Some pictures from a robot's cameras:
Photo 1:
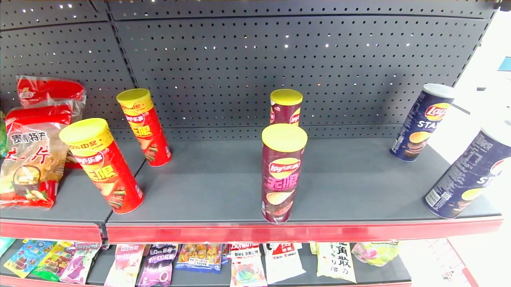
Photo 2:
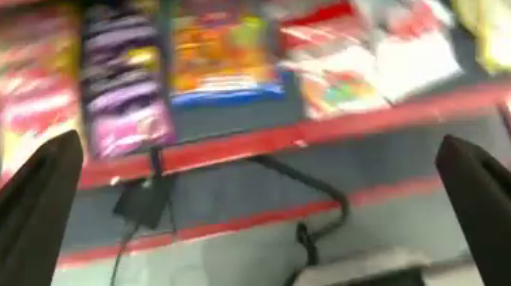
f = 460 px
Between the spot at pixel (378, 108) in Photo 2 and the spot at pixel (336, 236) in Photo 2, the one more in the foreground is the spot at pixel (378, 108) in Photo 2.
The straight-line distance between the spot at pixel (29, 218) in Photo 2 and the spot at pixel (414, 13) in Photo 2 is 73cm.
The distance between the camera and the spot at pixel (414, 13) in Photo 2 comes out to 73cm.
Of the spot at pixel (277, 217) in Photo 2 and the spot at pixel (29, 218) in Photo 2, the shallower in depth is the spot at pixel (29, 218) in Photo 2.
